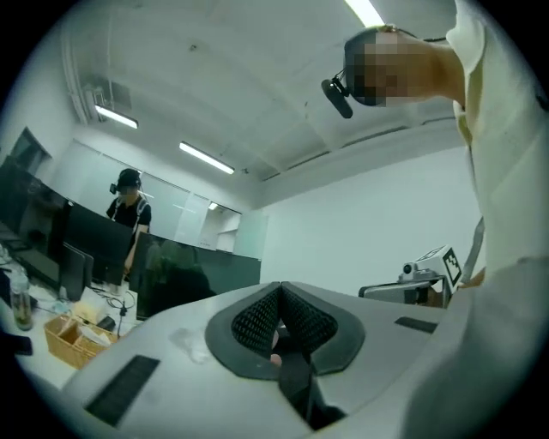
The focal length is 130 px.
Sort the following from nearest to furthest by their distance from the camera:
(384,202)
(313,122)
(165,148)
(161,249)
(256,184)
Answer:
(161,249), (384,202), (313,122), (165,148), (256,184)

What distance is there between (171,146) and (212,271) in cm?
329.4

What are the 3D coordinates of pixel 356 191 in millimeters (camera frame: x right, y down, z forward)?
(1157, -390, 1661)

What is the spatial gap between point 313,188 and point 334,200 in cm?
65.6

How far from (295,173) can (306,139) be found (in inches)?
33.62

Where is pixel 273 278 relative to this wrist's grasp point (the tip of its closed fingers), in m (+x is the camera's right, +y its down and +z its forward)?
(-0.051, 1.014, 2.083)

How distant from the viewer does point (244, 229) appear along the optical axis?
120.63 inches

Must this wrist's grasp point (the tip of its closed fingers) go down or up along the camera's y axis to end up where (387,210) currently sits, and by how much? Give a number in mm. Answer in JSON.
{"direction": "up", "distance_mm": 154}

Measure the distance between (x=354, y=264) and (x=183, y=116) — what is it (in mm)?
4085

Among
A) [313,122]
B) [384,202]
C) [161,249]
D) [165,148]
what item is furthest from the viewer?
[165,148]

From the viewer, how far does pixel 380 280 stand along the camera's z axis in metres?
1.105

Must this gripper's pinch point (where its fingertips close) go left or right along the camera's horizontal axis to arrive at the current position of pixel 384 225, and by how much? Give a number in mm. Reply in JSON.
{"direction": "right", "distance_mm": 1277}

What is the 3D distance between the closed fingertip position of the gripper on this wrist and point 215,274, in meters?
0.654

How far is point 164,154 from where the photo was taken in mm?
2172

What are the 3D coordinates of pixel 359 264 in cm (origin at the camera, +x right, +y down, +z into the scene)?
(100.1, 54.6, 133.5)

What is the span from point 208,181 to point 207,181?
0.021 m

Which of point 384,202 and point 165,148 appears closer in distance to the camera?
point 384,202

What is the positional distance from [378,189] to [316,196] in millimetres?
994

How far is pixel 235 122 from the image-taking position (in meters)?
2.207

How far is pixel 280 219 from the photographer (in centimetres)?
262.3

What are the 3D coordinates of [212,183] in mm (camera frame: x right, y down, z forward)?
(-1537, -849, 2906)

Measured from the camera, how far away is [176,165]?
235.6cm

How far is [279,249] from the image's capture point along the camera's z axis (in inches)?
92.64

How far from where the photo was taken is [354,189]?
1.693 m

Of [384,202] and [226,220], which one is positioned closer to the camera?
[384,202]

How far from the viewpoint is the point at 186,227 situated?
2.401m

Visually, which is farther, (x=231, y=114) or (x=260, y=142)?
(x=260, y=142)
